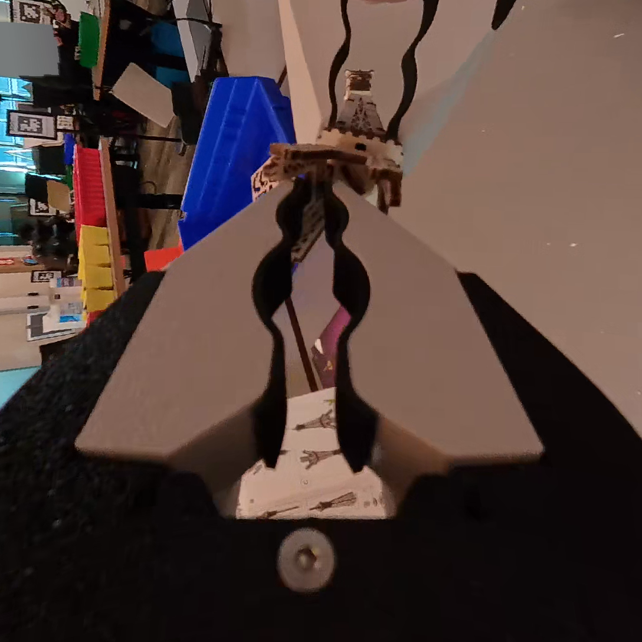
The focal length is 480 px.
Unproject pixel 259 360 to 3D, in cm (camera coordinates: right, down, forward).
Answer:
(-1.0, 0.5, 8.0)

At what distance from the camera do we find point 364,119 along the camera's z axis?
15.5 centimetres

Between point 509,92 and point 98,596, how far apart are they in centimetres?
37.0

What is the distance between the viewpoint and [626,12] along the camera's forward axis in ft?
0.825

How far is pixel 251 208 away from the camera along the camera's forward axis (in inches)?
4.56

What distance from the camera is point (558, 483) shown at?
0.219ft

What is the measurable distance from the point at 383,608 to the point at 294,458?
0.446 metres

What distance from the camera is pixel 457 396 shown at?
0.249 ft

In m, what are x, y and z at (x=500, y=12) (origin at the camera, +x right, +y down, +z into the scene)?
(0.056, -0.096, 0.133)

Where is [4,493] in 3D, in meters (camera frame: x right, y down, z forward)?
(-0.040, 0.021, 0.064)

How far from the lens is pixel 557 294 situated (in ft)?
1.058

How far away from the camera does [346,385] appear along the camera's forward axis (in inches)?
3.03

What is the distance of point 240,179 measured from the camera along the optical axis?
0.717 m

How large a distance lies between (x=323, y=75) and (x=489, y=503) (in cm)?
12.7

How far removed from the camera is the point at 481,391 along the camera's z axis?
0.077m
